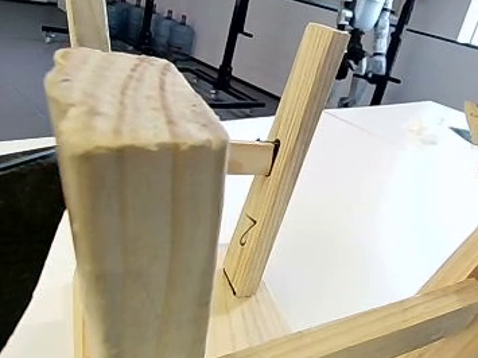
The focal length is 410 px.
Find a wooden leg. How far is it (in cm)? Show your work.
Pixel: (140, 143)
Opposite edges: (74, 242), (219, 219)
Size in the image = √((219 − 74)² + (242 − 219)²) = 147 px
Actual size ≈ 2.7 cm
Depth = focal length × actual size ÷ size in the image = 410 × 2.7 ÷ 147 = 7.5 cm
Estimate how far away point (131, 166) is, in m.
0.073
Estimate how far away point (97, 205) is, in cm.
7.4
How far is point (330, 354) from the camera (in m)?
0.127
